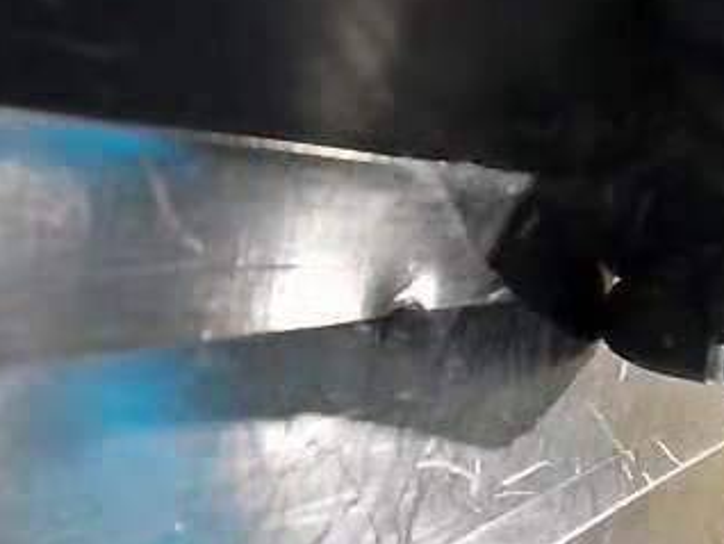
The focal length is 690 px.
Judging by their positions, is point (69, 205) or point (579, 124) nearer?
point (69, 205)

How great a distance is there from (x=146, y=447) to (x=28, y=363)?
11 mm

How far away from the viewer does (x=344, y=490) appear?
0.212 ft

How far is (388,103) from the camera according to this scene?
71 mm

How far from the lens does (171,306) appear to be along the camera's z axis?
0.189 ft

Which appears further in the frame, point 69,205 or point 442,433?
point 442,433

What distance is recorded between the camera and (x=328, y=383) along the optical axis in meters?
0.068

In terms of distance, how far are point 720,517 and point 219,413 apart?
0.342ft

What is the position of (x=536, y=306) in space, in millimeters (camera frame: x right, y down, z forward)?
(25, 5, 95)

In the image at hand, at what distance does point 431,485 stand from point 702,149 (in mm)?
46

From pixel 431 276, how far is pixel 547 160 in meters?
0.023

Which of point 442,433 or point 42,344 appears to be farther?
point 442,433

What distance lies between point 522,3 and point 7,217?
5.0 cm

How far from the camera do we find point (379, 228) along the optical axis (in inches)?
2.97

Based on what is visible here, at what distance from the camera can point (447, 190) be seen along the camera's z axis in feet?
0.281

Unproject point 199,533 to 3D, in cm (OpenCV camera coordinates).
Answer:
(-1.4, 2.2, 5.6)

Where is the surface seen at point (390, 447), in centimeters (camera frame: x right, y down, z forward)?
(0.3, 1.9, 7.0)

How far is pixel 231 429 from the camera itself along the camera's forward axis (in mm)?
61

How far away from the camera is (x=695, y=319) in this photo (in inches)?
3.67

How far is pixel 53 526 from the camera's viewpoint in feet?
0.162
